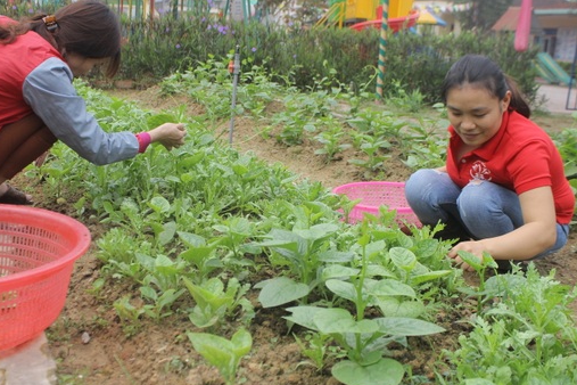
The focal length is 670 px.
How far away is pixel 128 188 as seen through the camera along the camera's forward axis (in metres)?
2.67

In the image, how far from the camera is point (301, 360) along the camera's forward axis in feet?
5.09

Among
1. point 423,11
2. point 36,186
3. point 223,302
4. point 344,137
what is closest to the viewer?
point 223,302

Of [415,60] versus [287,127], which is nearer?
[287,127]

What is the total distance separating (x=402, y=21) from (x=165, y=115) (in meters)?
10.0

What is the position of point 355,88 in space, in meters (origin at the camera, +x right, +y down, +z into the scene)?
(0.87, -1.35, 8.66)

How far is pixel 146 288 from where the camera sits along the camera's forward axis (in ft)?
5.84

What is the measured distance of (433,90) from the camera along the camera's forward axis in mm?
8892

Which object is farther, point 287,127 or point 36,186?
point 287,127

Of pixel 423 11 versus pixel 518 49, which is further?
pixel 423 11

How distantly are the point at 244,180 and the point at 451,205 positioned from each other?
82 cm

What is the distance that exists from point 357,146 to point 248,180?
1.65 metres

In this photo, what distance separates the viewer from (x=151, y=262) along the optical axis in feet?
6.09

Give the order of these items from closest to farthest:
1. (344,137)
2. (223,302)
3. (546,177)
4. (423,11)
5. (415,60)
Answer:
(223,302)
(546,177)
(344,137)
(415,60)
(423,11)

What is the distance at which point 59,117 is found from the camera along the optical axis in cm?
226

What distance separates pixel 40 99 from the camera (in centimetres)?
223

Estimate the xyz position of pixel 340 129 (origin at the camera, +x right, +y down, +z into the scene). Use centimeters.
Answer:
(34, -41, 438)

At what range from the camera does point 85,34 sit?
235 cm

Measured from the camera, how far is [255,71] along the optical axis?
7.11 meters

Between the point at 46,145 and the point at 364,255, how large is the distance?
1.50 meters

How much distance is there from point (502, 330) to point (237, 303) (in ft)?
2.10

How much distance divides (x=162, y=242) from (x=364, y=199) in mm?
1600

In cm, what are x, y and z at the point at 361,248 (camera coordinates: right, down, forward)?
(20, 15, 183)
